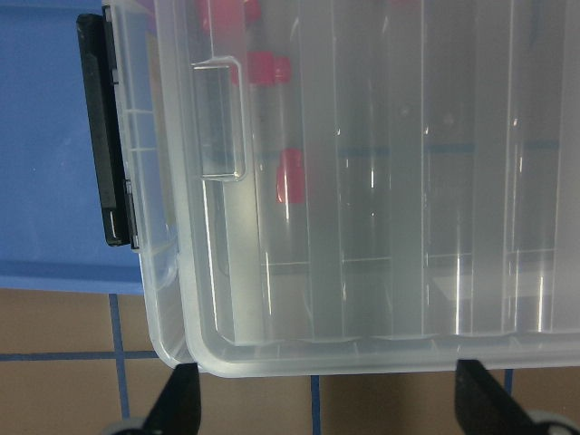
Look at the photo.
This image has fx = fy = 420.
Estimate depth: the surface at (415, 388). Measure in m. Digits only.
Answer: 0.523
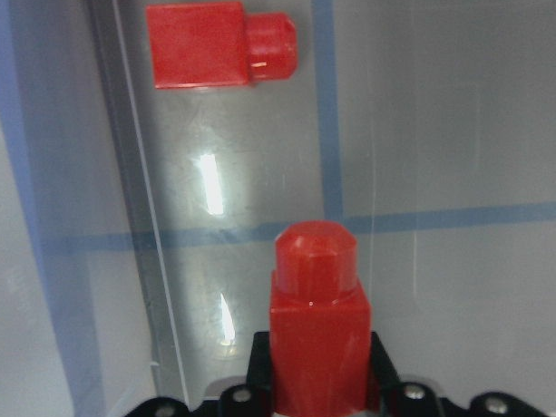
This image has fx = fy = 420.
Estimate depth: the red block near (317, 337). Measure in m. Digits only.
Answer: 0.132
